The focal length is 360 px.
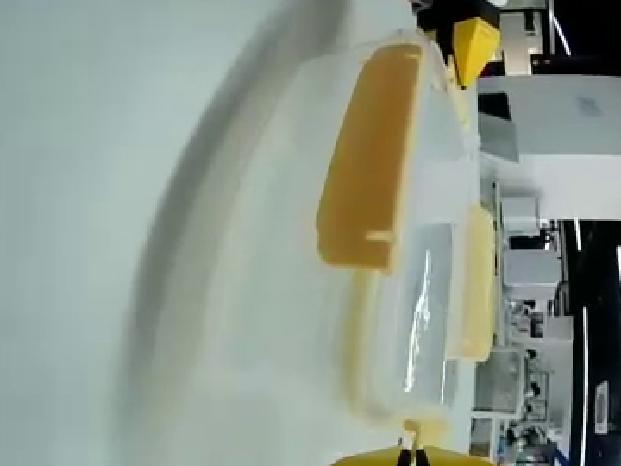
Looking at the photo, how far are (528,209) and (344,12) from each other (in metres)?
2.601

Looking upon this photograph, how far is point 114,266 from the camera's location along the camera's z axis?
114 mm

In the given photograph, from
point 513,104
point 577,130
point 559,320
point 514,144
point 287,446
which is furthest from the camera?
point 559,320

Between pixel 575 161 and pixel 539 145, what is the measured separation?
33.2 cm

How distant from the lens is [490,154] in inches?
56.31

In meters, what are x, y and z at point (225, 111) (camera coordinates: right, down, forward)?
(-0.043, -0.058, 0.166)

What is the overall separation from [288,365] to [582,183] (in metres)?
3.286

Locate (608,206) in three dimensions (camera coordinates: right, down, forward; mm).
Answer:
(2728, -376, 2582)

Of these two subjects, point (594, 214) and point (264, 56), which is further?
point (594, 214)

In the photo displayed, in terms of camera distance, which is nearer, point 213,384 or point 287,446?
point 213,384

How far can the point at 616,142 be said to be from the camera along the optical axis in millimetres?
2100

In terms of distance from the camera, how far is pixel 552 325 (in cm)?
603.1

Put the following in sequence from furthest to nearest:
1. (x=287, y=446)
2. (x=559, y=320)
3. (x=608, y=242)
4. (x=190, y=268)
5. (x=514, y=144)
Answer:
(x=559, y=320) > (x=608, y=242) > (x=514, y=144) > (x=287, y=446) > (x=190, y=268)

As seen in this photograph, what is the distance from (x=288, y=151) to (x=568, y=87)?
345.2 centimetres

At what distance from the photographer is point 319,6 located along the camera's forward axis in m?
0.243

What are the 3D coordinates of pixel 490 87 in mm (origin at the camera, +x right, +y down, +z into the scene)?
(1533, -1411, 2862)

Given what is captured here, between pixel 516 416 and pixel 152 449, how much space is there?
2116 mm

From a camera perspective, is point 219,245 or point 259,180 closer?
point 219,245

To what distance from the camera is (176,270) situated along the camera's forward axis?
13.8cm

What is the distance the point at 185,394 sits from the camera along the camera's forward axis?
131mm

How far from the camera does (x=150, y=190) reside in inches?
5.13

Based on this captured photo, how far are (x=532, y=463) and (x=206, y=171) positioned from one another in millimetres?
6497

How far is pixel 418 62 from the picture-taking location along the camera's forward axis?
14.6 cm
